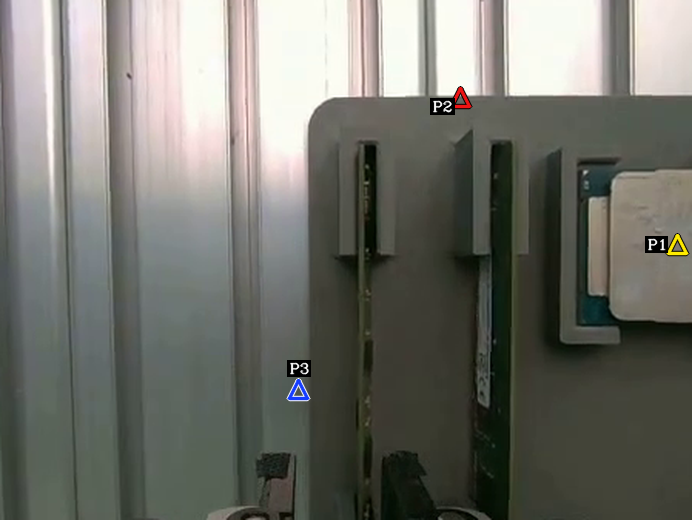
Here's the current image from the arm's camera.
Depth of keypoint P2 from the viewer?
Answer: Looks like 19.2 centimetres.
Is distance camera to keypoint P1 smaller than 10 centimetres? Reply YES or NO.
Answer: NO.
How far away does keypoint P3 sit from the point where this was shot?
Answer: 19.4 centimetres.
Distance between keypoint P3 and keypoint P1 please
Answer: Around 12.0 centimetres.
